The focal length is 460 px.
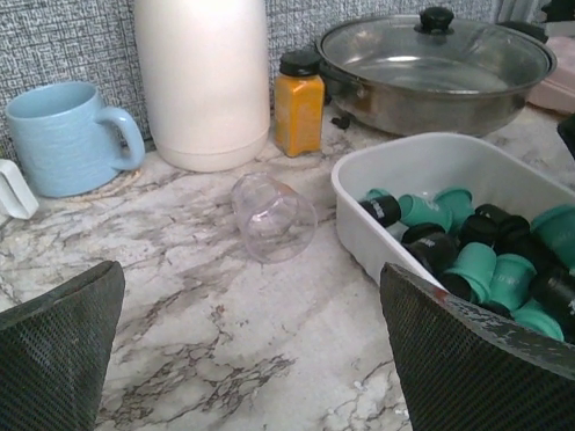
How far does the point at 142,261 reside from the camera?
1.257 ft

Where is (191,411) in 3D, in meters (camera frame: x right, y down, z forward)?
(-0.060, 0.124, 0.281)

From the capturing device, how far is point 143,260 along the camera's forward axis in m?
0.384

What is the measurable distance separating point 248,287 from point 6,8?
376 mm

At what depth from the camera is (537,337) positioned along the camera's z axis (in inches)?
3.62

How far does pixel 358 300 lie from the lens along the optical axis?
1.168 feet

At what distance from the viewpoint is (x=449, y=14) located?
0.532 metres

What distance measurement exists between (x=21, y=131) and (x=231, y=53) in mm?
206

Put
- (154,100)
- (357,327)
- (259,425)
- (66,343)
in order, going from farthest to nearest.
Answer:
1. (154,100)
2. (357,327)
3. (259,425)
4. (66,343)

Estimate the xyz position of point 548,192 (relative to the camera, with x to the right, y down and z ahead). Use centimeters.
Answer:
(20.7, -1.8, 37.4)

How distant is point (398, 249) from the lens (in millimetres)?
306

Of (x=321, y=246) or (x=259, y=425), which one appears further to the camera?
(x=321, y=246)

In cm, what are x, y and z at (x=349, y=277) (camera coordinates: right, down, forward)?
(5.0, 5.1, 37.6)

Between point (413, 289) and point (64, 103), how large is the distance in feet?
1.463

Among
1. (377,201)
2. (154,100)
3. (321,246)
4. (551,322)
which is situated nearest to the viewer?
(551,322)

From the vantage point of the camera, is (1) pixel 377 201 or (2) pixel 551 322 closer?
(2) pixel 551 322

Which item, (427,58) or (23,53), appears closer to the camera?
(23,53)

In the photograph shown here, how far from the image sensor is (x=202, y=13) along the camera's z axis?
39.0 cm

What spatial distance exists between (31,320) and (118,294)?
5.4 centimetres

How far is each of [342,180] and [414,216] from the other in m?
0.066

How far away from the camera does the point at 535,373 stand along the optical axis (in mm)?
72

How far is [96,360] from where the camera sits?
0.121 meters
